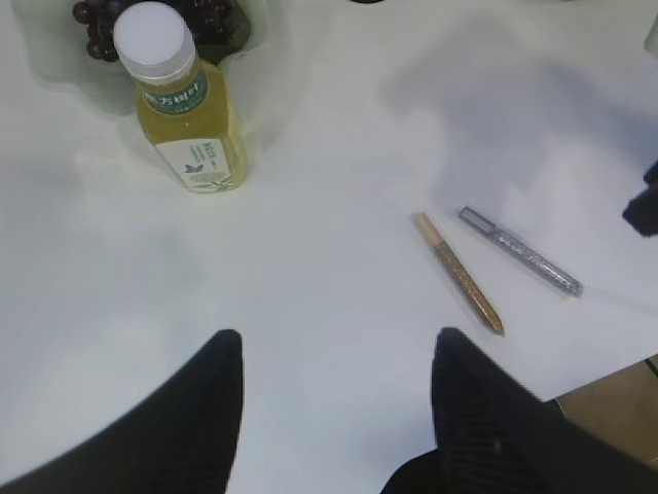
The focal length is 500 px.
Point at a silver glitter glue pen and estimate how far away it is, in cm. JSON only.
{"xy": [538, 262], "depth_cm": 45.9}
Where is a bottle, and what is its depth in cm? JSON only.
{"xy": [186, 115], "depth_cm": 32.3}
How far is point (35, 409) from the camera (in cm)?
41.6
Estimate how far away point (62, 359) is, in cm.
42.6
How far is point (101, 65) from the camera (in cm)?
46.7
